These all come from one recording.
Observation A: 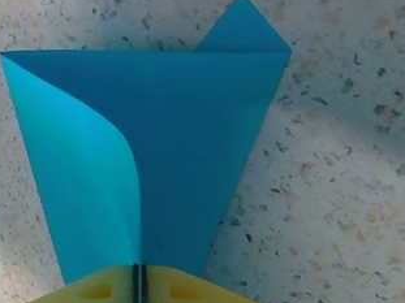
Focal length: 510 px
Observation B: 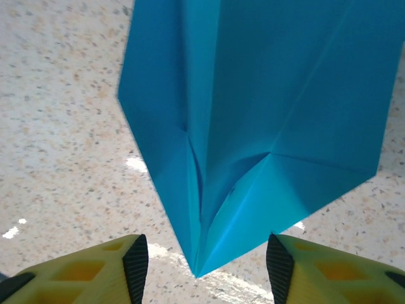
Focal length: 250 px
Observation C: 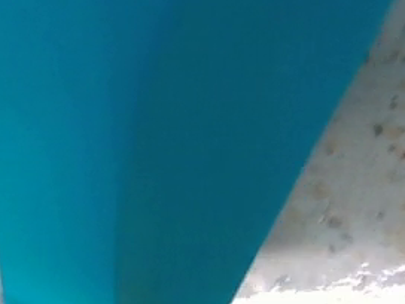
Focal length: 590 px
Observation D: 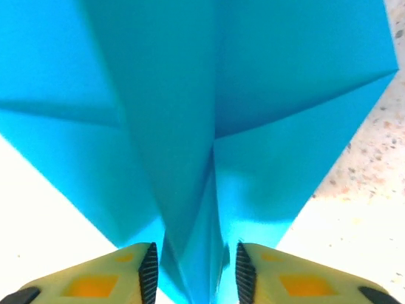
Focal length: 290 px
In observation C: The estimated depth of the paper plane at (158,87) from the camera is 10.1 centimeters.
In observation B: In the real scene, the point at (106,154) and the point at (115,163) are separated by 0.8 centimeters, point to point.
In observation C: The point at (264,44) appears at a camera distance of 9.6 centimeters.
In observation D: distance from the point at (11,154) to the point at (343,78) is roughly 12.0 centimeters
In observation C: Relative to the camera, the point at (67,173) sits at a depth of 10.7 centimeters.
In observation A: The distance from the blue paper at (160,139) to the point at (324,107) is 3.7 centimeters.
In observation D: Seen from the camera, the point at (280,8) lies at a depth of 7.5 centimeters.
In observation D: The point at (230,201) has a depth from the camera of 9.3 centimeters.
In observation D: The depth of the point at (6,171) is 11.3 centimeters.
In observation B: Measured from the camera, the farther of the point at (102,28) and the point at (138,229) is the point at (138,229).
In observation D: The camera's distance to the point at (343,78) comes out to 8.3 centimeters.
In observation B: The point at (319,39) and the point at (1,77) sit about 20.2 centimeters from each other.
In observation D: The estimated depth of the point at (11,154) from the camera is 10.9 centimeters.
